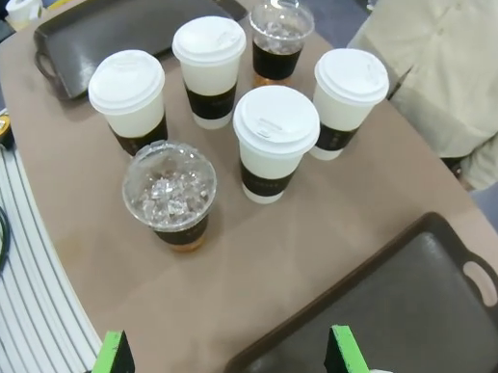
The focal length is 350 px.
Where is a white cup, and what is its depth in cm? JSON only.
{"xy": [276, 121], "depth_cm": 33.5}
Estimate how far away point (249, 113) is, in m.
0.34
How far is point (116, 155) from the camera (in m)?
0.49
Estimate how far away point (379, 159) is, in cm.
53.2
